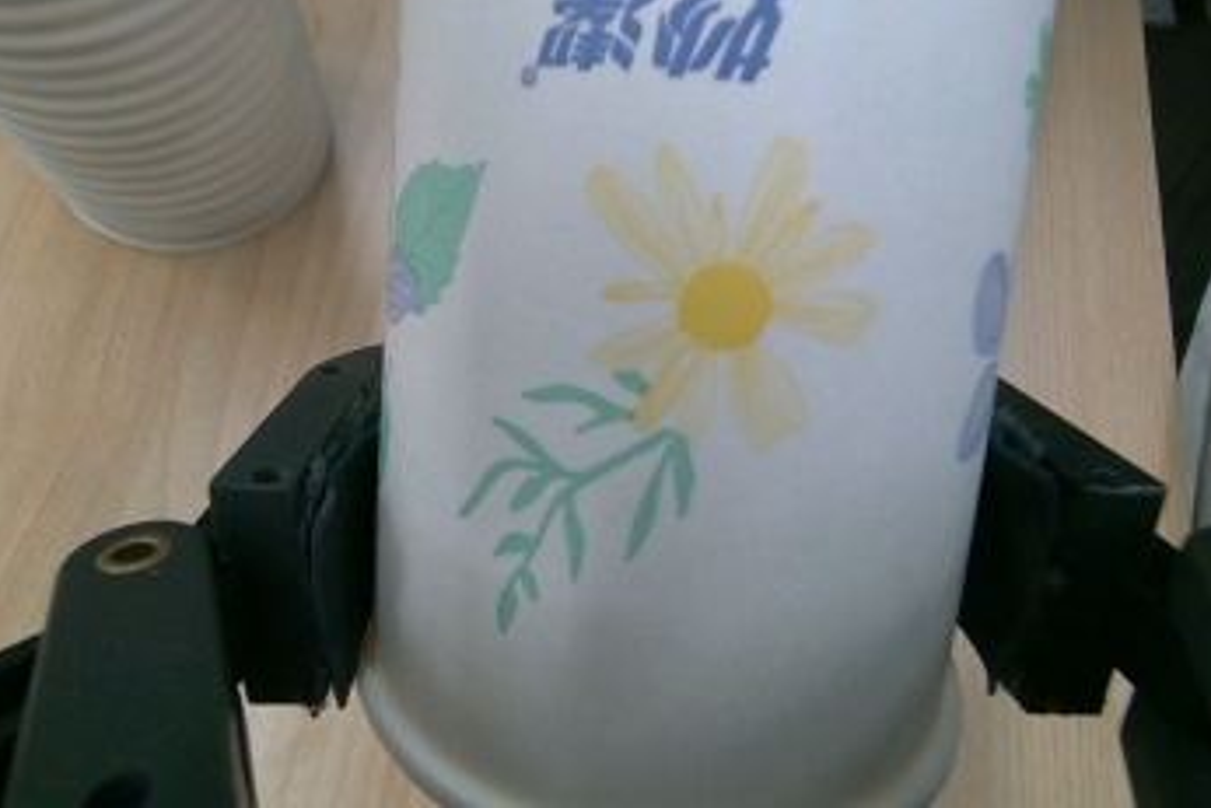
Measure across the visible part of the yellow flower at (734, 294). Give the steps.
True span ≈ 1.9 cm
Edges: (605, 297), (850, 292)
Span in the image = √((850 − 605)² + (297 − 292)²) = 245 px
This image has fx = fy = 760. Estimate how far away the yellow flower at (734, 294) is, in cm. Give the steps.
Distance from the camera = focal length × true span / span in the image = 760 × 1.9 / 245 = 5.9 cm
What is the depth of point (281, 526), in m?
0.070
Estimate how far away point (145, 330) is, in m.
0.186
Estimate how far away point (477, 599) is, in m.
0.069
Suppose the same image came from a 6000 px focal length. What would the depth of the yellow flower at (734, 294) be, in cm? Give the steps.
Distance from the camera = focal length × true span / span in the image = 6000 × 1.9 / 245 = 46.5 cm
